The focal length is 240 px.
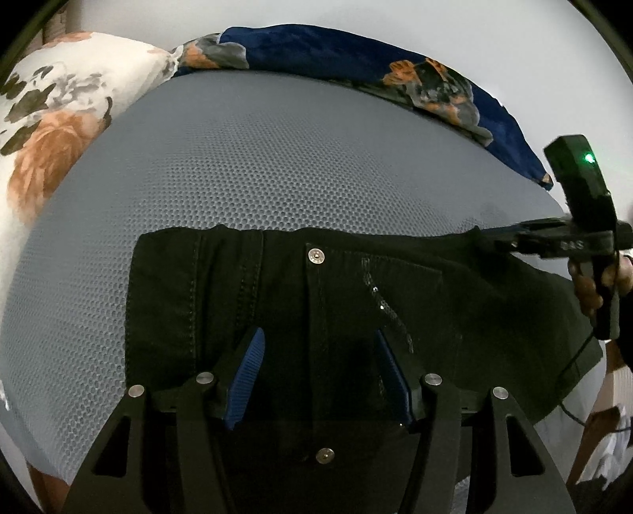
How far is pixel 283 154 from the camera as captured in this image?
0.225m

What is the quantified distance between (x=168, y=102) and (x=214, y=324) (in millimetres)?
338

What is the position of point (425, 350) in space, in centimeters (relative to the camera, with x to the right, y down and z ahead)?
(7.0, 5.4, 14.1)

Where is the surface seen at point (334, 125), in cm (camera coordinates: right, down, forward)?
(2.2, -18.2, 27.5)

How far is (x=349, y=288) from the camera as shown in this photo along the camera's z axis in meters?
0.142

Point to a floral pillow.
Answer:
(59, 119)

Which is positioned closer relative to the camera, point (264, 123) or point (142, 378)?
point (142, 378)

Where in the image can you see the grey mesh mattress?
[277,166]

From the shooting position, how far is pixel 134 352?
8.8cm

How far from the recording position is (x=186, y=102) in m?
0.247

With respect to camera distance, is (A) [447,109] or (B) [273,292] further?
(A) [447,109]

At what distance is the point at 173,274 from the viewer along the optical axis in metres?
0.109

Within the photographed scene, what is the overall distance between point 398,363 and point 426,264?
4.12 inches

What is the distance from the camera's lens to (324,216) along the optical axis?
198 mm

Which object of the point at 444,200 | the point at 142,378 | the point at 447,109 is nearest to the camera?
the point at 142,378

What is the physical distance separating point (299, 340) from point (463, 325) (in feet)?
0.408

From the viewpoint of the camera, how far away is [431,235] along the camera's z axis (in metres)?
0.220

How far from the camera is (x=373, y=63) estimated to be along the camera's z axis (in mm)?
311

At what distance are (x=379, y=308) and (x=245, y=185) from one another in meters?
0.147

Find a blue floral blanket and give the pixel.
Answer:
(336,51)
